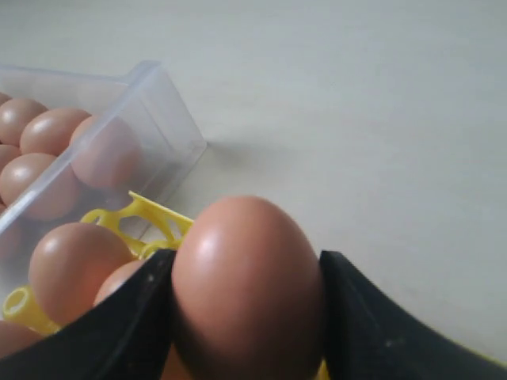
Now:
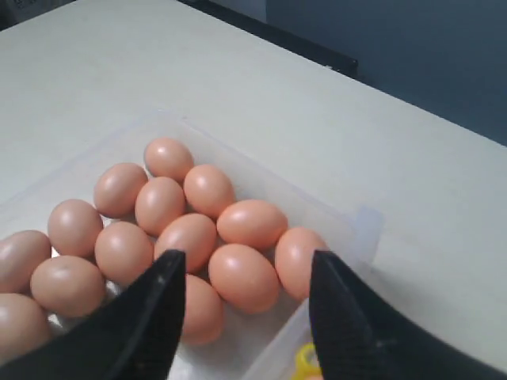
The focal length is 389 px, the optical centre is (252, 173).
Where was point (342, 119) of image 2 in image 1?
[189, 25]
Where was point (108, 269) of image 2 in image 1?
out of view
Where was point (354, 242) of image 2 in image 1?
[122, 95]
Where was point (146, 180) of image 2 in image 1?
out of view
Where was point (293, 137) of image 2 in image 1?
[139, 58]
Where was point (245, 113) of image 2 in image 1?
[94, 55]
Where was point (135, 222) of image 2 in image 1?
out of view
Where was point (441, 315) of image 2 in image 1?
[276, 158]
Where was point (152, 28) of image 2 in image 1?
[15, 20]
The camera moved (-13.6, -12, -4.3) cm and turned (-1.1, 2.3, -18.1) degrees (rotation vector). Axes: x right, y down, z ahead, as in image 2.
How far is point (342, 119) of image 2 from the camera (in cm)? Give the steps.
Same point in image 1: (189, 25)
Lens distortion: small
With the camera's turn undone = (189, 25) rotated by (1.1, -2.3, 18.1) degrees = (224, 1)
Shift in x = 224 - 342 = -118 px
Pixels from centre = 224 - 252 = -28 px
Depth = (focal length * move right - pixels from centre * move ahead) / shift = (389 * (-13.6) - (-28) * (-4.3)) / (-118) = (-5290.4 - 120.4) / (-118) = -5410.8 / (-118) = 45.9 cm
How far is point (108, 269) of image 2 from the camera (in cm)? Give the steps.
Same point in image 1: out of view, so can't triangulate
Depth by eye ≈ 29.8 cm
